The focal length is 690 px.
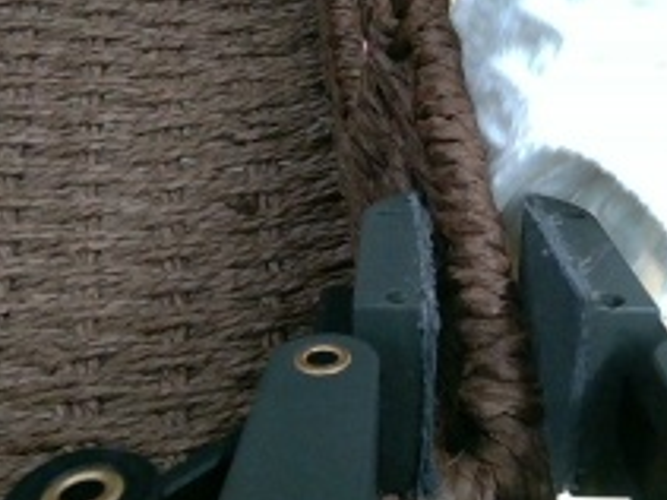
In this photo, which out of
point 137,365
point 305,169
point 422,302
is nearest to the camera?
point 422,302

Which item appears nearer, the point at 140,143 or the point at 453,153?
the point at 453,153

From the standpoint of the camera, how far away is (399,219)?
0.104 metres

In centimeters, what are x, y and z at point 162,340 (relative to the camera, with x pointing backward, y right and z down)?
(-20.5, -4.8, 2.5)

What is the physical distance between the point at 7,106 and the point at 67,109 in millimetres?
19

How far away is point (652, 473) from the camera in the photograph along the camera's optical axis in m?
0.069

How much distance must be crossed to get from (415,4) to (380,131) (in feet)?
0.119

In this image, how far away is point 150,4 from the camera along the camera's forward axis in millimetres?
253

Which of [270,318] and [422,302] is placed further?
[270,318]

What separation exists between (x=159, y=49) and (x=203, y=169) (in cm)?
5.2

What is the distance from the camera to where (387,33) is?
6.04 inches

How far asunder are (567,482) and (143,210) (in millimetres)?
170

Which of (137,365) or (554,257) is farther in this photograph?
(137,365)

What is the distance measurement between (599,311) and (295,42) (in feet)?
0.639

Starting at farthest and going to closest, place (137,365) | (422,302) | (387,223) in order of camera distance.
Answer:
(137,365) → (387,223) → (422,302)

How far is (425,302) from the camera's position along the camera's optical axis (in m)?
0.082

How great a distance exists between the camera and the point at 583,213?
92 mm

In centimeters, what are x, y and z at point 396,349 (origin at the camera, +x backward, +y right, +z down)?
(-7.9, 0.7, 1.1)

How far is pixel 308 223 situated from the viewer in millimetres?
219

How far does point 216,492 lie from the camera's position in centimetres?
6.9

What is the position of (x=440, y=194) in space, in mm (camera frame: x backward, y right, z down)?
(-109, 17, -9)

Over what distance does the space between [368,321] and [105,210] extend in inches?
6.33

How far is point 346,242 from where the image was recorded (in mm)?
216
